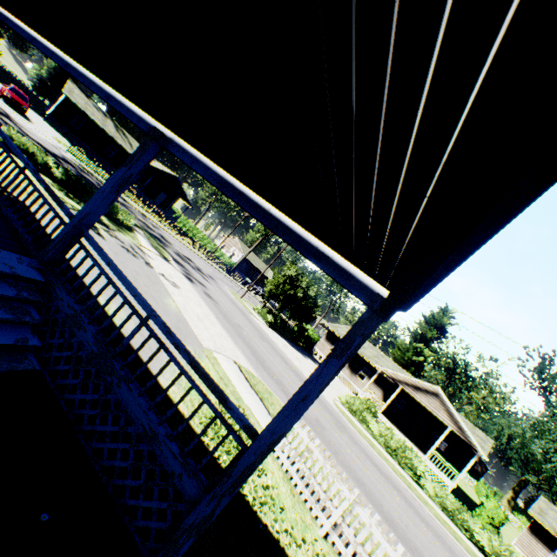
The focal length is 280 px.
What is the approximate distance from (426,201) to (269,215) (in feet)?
9.59

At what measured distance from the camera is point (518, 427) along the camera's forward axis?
6388cm

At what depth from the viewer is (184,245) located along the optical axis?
115 feet

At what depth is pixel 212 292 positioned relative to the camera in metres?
22.0

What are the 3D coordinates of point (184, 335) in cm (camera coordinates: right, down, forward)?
(-347, 212, 1034)

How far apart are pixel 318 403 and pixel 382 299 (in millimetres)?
15599

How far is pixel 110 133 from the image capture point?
40.8m

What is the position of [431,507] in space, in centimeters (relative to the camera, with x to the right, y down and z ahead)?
(851, 1277, 1551)

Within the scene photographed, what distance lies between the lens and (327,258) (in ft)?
12.6

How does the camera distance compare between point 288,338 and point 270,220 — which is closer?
point 270,220

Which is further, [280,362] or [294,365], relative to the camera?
[294,365]

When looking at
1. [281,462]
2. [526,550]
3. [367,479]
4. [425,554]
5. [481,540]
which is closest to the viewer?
[281,462]

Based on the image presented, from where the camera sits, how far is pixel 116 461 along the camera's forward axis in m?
3.82

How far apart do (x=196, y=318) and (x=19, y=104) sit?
29334 millimetres

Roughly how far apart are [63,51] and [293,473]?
1187 centimetres

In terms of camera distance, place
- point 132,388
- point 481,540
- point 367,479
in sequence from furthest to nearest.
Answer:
point 481,540 > point 367,479 > point 132,388

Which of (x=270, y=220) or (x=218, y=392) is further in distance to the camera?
(x=270, y=220)

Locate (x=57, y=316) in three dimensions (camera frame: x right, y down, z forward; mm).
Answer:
(-3772, 647, 4762)

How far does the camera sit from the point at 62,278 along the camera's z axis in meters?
5.21

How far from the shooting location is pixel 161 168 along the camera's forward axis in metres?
43.9

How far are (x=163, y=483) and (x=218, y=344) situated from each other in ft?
28.2

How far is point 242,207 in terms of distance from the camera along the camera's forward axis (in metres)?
4.46

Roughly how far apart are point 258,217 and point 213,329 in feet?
33.4
